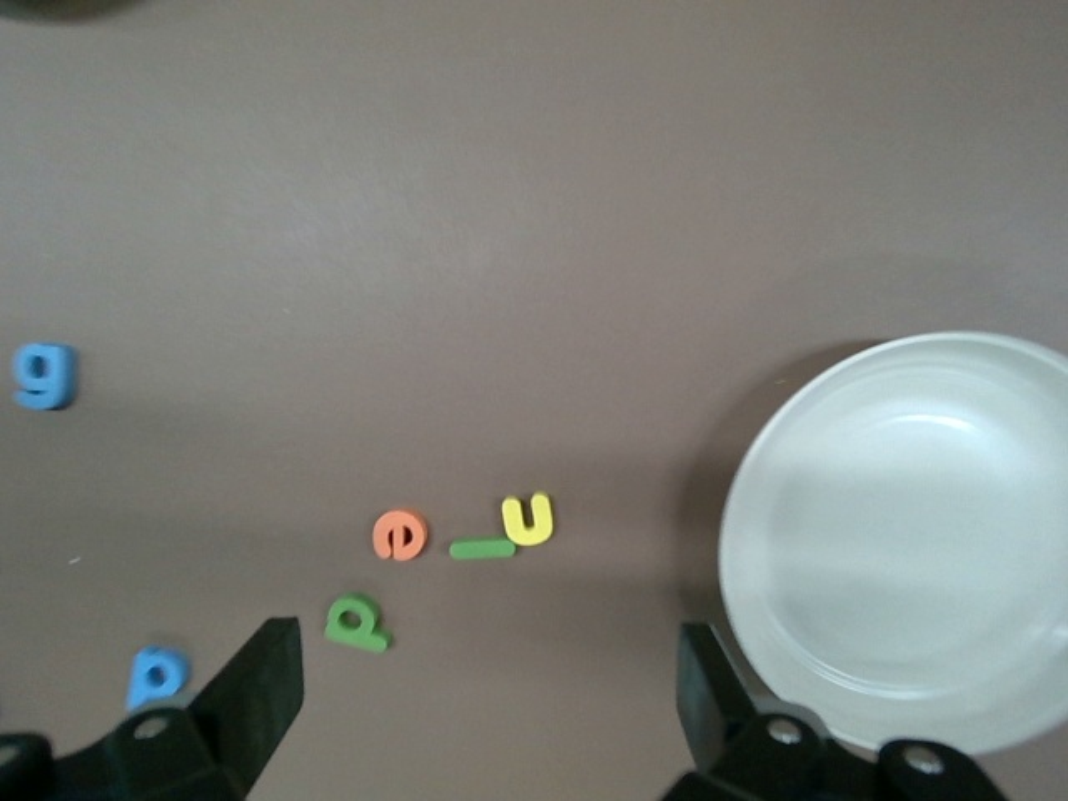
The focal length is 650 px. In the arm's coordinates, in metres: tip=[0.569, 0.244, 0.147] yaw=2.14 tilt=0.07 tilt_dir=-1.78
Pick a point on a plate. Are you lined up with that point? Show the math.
Plate: pixel (895, 533)
Where the gripper would land: (528, 504)
Offset right in the image ≈ 0.179 m
Offset up in the image ≈ -0.015 m
Image right, in the arm's axes = (cos(yaw), sin(yaw)) = (cos(2.14), sin(2.14)) = (-0.539, 0.842)
Image up, in the arm's axes = (-sin(yaw), cos(yaw)) = (-0.842, -0.539)
Move = offset right × image right + offset up × image up = 0.179 × (-0.539, 0.842) + (-0.015) × (-0.842, -0.539) = (-0.084, 0.159) m
Target = tip + move = (0.569, 0.244) + (-0.084, 0.159) = (0.485, 0.403) m
Length of the move = √((-0.084)² + 0.159²) = 0.180 m
Lined up (within 0.02 m)? 0.180 ≥ 0.02, so no
